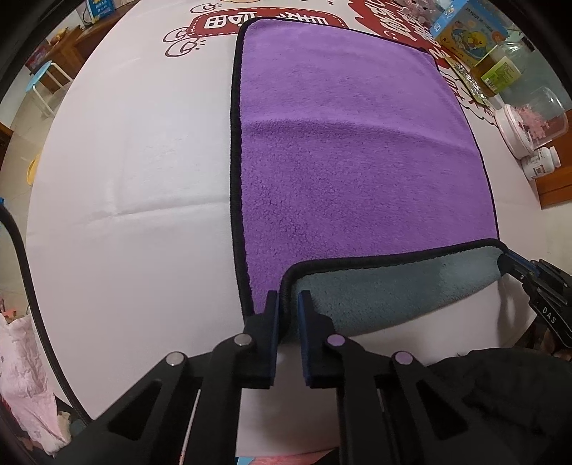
### Estimate the distance between the camera and the point at (327, 353). (Unit: centimeters) Format: JSON
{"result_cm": 7.3}

### Order the point at (330, 365) and the point at (325, 96) by distance to the camera: which is closest? Format: JSON
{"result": "point at (330, 365)"}

### the depth at the point at (370, 82)? (Unit: centimeters) Format: JSON
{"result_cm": 16.6}

